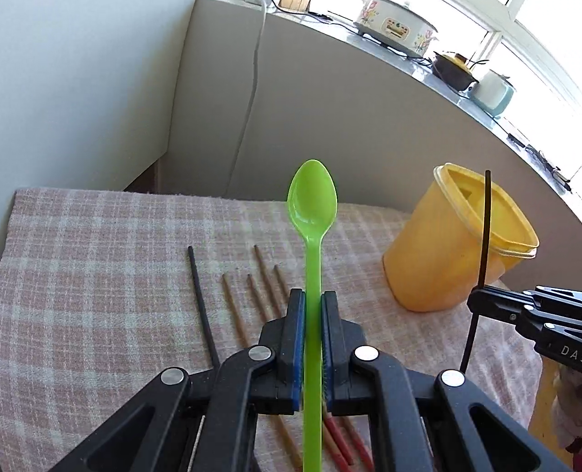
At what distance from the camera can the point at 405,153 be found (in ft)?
1.33

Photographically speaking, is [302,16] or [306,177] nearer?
[306,177]

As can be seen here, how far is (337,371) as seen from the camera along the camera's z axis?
70mm

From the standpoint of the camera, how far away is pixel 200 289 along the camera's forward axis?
0.23 meters

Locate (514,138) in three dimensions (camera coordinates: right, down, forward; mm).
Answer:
(510, -223, 464)

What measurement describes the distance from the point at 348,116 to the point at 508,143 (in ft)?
0.92

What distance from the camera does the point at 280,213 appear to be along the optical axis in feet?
1.04

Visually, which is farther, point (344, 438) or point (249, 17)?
point (249, 17)

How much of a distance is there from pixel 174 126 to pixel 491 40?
46.29 inches

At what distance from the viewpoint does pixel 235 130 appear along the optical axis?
456mm

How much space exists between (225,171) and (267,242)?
0.942ft

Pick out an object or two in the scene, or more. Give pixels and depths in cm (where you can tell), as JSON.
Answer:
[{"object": "floral cooker", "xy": [394, 25], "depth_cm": 59.5}, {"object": "green plastic spoon", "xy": [312, 214], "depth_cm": 12.5}, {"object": "tub", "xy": [455, 241], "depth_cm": 21.5}, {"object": "pink checked cloth", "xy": [96, 286], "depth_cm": 18.6}, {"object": "chopstick", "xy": [485, 223]}]

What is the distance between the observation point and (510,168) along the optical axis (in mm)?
359

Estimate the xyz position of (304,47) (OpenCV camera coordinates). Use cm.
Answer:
(1.5, -27.1, 33.9)

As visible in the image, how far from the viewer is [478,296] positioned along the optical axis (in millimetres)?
165

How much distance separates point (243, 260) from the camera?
10.19 inches

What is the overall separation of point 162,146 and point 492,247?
22.01 inches

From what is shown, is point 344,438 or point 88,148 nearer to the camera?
point 344,438
